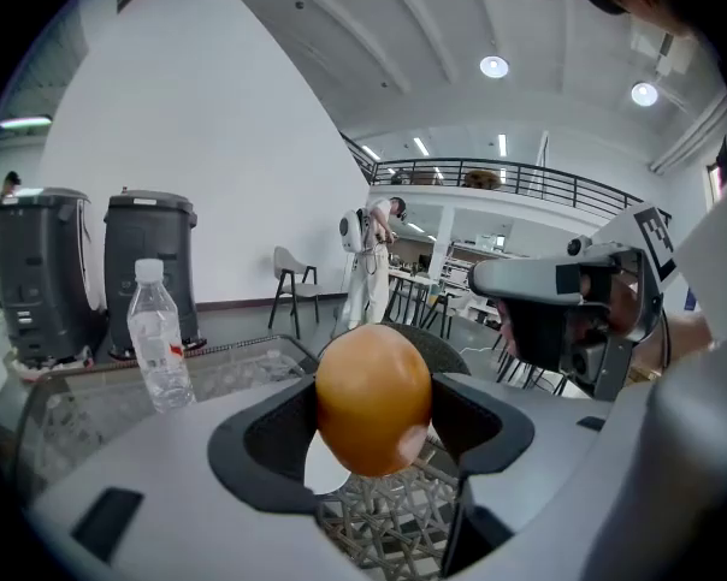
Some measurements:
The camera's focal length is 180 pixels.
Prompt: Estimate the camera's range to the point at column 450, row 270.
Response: 384.3 cm.

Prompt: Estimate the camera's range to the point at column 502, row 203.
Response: 279.8 cm.

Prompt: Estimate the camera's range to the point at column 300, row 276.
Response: 227.0 cm.

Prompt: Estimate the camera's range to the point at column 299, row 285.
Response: 171.7 cm.

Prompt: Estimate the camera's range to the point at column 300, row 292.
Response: 155.5 cm.

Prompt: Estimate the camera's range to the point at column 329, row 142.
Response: 188.9 cm.

